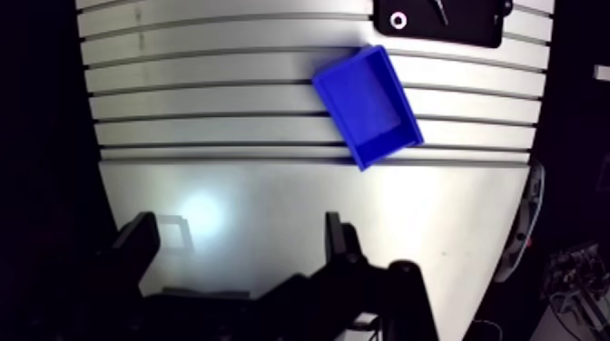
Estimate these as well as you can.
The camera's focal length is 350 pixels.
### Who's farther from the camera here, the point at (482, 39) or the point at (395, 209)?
The point at (395, 209).

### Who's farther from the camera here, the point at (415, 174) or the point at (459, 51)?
The point at (415, 174).

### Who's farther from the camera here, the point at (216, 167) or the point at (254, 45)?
The point at (216, 167).

